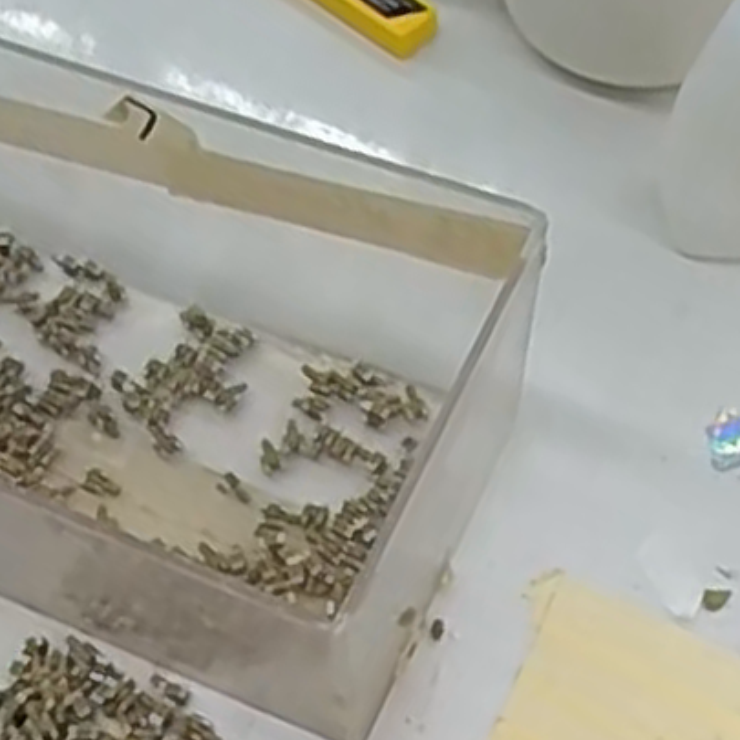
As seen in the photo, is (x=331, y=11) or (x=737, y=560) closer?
(x=737, y=560)

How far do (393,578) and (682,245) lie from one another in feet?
0.362

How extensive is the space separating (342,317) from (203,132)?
0.061 metres

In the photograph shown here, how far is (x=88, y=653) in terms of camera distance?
0.262 meters

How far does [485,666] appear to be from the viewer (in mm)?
260

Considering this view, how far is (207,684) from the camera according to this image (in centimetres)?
25.7

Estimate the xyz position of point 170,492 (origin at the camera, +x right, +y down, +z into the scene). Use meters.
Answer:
(-0.044, 0.027, 0.283)

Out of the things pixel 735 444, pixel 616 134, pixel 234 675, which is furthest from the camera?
pixel 616 134

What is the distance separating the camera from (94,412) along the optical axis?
29.4 cm

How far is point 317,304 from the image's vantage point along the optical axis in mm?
301

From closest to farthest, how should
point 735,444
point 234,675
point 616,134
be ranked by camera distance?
point 234,675 < point 735,444 < point 616,134

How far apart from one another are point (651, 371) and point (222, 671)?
120mm

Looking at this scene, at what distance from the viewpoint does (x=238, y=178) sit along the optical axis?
0.264m

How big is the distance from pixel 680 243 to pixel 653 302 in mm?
16

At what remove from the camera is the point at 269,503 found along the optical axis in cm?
28.0

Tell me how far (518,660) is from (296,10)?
19.6 cm

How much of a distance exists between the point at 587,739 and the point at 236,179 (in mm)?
133

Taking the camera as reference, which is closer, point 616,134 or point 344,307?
point 344,307

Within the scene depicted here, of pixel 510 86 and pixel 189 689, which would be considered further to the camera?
pixel 510 86

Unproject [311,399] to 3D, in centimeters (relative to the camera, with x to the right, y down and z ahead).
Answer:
(-1.3, 0.7, 29.0)

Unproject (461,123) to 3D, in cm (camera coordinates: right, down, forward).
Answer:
(2.4, -6.5, 34.4)

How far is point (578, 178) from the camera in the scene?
331 mm

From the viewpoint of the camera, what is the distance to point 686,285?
12.16 inches
